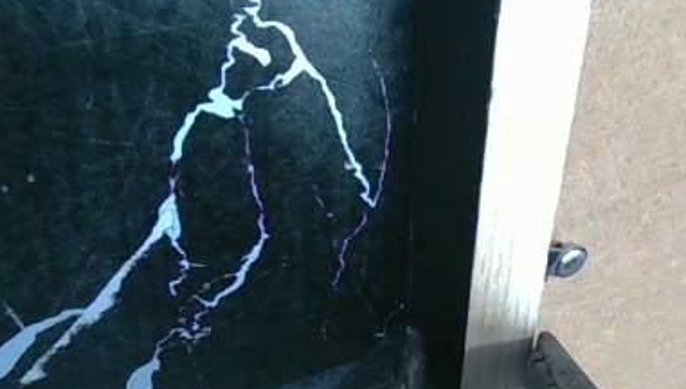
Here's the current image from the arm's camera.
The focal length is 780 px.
Query: From the camera, how far is the surface at column 53, row 375 in centimetres? Tell me briefly.
Result: Roughly 12.4 cm.
Query: From the camera, how far is the surface at column 261, row 168 in centimetres? Tell me briefly.
Result: Roughly 11.8 cm.
Query: From the camera, how far is the surface at column 263, row 114 in centimetres? Tell me briefly.
Result: Roughly 11.3 cm.
Query: From the camera, how far is the surface at column 683, row 110 in centimetres? Tell me briefly.
Result: Roughly 13.1 cm.
Query: From the camera, how far is the surface at column 582, row 386 in centimetres? Tell me briefly.
Result: Roughly 10.4 cm.
Query: From the camera, how far is the surface at column 128, row 31 in centimetres? Tell me briefly.
Result: Roughly 10.0 cm.
Query: how far between the surface at column 263, row 114 and the surface at column 128, row 31
Report lengths in centimetres. Tell me briefly.
Result: Roughly 2.1 cm.
